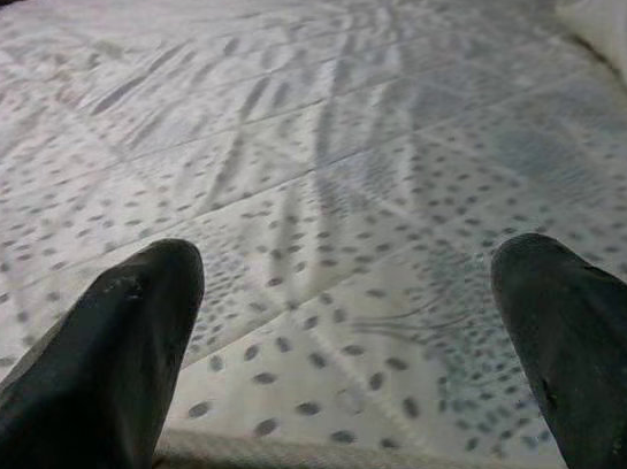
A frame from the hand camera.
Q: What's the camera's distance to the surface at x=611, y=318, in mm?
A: Roughly 65 millimetres.
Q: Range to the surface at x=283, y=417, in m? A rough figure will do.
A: Its depth is about 0.18 metres.
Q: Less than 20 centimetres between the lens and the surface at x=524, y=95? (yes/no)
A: No.
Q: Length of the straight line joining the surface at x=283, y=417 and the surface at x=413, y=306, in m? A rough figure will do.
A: Looks like 0.08 metres.
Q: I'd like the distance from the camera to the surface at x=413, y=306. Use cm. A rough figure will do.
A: Depth: 23 centimetres.
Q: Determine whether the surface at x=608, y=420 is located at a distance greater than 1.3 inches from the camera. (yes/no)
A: Yes.
